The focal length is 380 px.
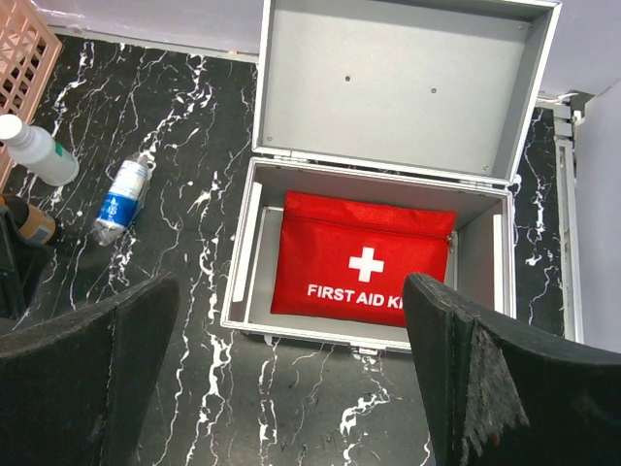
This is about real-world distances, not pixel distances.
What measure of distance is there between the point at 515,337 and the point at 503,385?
0.011 meters

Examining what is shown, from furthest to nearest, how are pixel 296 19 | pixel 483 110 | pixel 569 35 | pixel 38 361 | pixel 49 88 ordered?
pixel 49 88, pixel 569 35, pixel 483 110, pixel 296 19, pixel 38 361

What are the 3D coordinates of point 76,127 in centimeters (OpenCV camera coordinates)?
(-30.7, -14.2, 49.3)

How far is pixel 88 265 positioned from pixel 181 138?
0.634 ft

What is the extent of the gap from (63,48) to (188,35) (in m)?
0.174

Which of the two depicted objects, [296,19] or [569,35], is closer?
[296,19]

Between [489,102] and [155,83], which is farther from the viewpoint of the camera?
[155,83]

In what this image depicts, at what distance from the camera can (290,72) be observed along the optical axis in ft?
1.221

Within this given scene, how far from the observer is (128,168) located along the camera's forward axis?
44.9cm

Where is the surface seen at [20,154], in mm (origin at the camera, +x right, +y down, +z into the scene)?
(-308, -87, 401)

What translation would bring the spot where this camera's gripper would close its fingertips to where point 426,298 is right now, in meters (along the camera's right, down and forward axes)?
(0.045, 0.003, -0.029)

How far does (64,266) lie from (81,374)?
429 mm

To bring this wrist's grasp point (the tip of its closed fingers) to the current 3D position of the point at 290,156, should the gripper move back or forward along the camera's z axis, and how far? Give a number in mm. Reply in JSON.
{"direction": "forward", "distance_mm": 213}

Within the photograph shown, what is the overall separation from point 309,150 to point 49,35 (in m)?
0.409

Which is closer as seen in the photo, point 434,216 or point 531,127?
point 434,216

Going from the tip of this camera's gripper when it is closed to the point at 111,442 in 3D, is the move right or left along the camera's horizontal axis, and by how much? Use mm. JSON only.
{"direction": "left", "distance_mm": 43}

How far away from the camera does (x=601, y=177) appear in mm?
509

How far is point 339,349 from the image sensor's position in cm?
43.0

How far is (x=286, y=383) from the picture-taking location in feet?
1.366

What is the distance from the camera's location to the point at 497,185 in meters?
0.373

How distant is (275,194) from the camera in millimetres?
430

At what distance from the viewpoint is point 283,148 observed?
38.2 cm

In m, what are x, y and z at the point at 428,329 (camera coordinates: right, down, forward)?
(0.037, 0.029, 0.119)

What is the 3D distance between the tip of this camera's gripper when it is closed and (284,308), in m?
0.280

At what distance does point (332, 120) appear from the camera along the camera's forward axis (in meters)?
0.384

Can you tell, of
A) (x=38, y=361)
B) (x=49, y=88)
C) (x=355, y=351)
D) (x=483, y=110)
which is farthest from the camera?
(x=49, y=88)

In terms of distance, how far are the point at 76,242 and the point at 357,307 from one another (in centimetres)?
33.8
